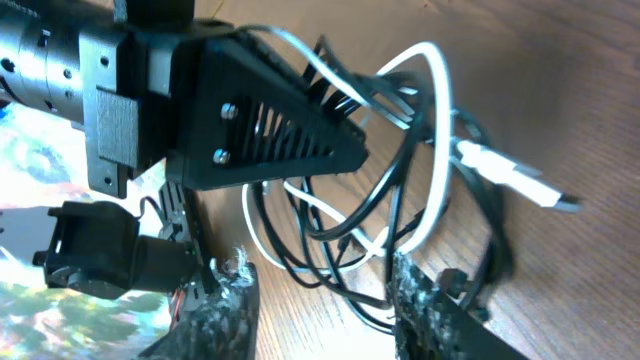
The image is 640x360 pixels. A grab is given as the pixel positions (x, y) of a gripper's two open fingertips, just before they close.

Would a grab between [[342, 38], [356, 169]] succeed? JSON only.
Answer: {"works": true}

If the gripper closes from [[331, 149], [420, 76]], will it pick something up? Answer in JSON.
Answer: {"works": true}

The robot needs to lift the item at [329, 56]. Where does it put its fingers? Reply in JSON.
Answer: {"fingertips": [[341, 53], [346, 151]]}

